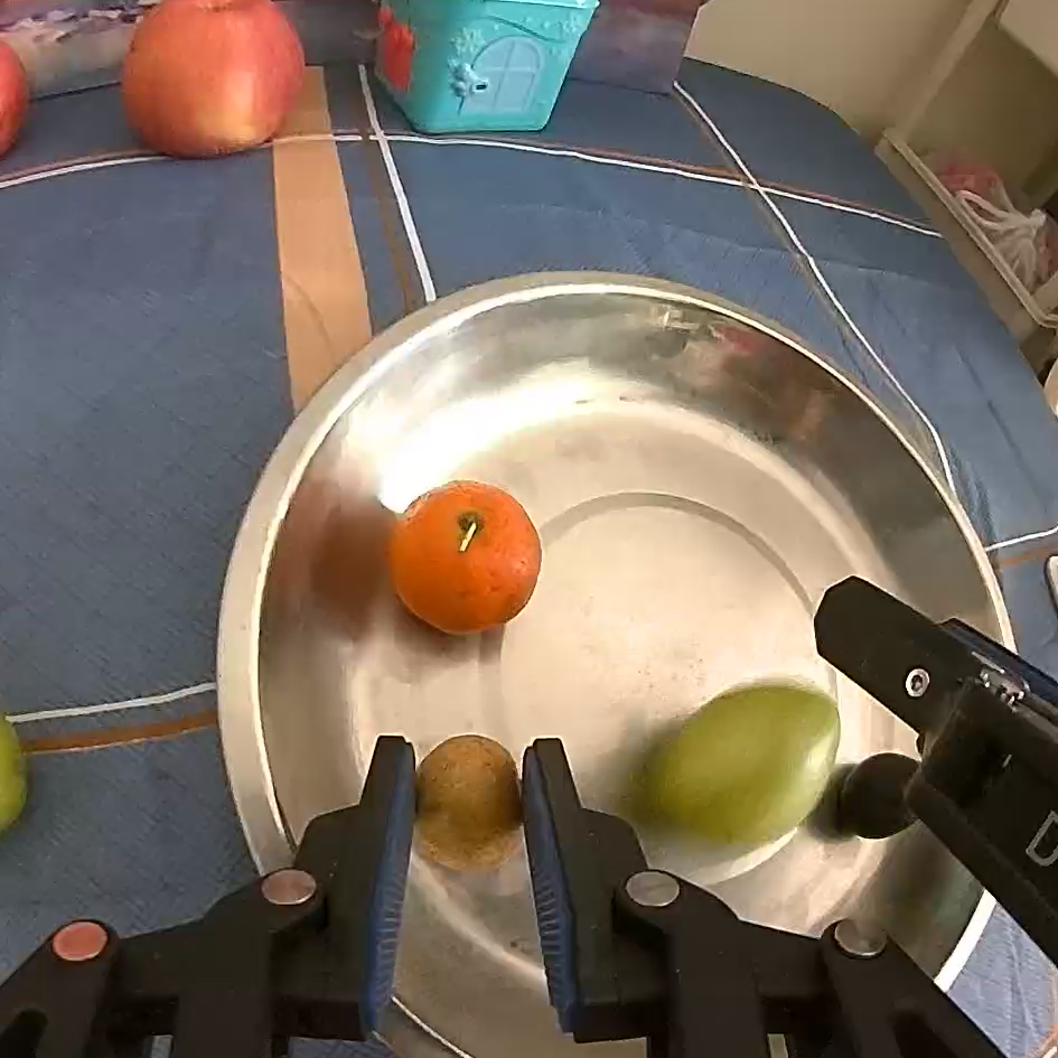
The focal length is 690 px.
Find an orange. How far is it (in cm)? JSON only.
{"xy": [462, 552], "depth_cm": 14.9}
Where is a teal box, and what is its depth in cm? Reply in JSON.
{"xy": [476, 41], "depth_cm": 21.4}
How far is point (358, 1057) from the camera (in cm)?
12.6
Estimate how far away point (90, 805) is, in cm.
13.7
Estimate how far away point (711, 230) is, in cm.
26.2
